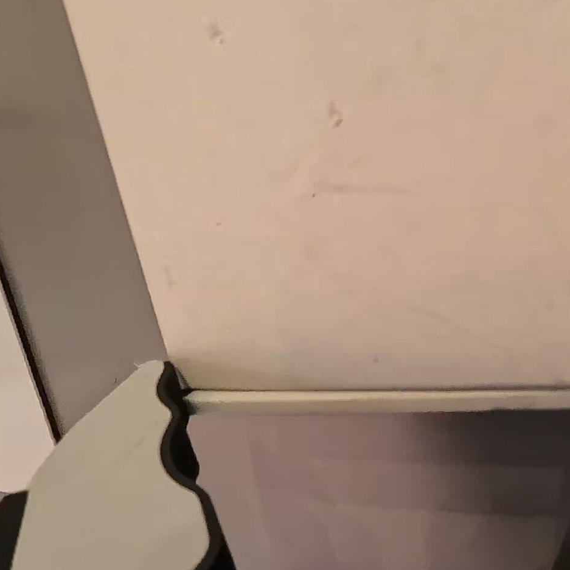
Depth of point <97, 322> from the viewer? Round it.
21 centimetres
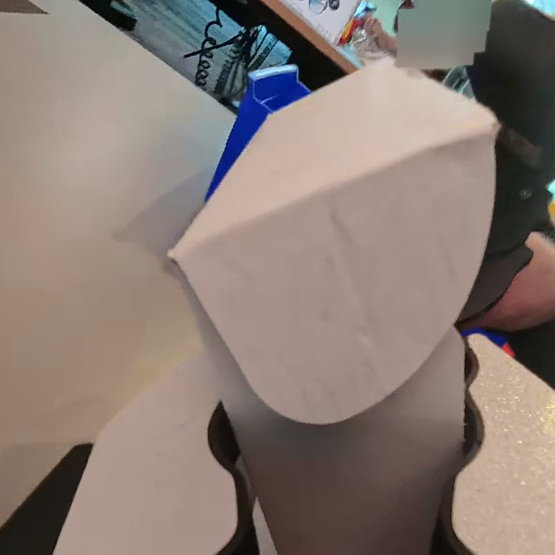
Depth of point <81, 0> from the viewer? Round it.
349 centimetres
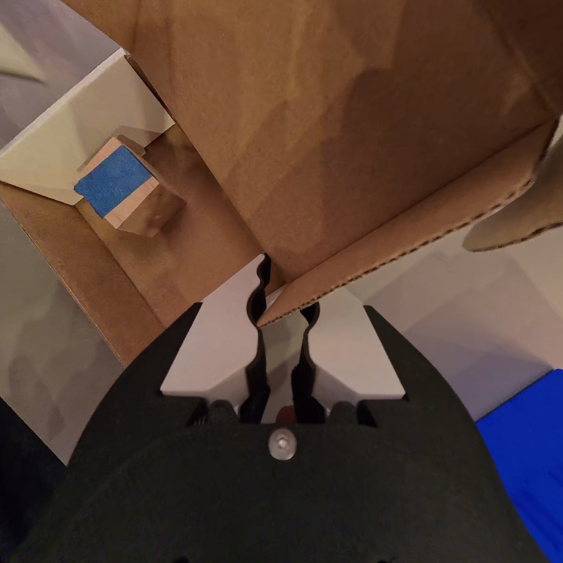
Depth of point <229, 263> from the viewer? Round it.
18 centimetres
